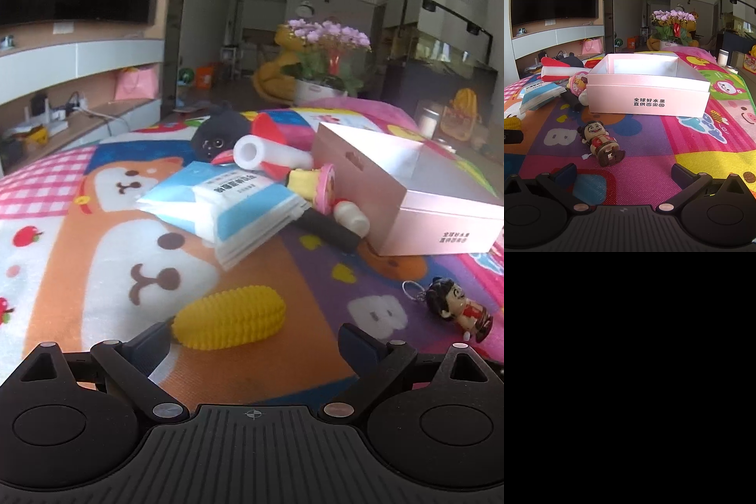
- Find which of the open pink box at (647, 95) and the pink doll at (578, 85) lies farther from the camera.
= pink doll
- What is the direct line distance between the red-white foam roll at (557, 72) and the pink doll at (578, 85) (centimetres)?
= 5.7
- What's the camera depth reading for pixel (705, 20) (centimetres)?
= 356.6
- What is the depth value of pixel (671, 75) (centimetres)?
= 38.4
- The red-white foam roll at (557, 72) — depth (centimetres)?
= 26.5
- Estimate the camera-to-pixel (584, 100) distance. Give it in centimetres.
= 25.1
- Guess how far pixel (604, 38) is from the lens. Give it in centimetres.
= 220.6
